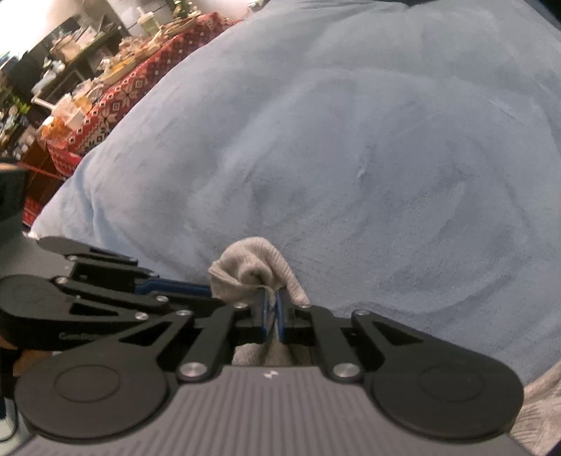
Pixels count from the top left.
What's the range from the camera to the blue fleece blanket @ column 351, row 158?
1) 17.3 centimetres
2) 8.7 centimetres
1
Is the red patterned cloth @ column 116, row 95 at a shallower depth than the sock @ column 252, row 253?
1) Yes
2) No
2
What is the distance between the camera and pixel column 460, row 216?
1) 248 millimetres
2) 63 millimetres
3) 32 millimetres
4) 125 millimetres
4
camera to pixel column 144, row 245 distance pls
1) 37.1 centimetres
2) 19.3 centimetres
2
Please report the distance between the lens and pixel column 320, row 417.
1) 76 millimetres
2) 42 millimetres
2
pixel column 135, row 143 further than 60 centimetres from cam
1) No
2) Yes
1
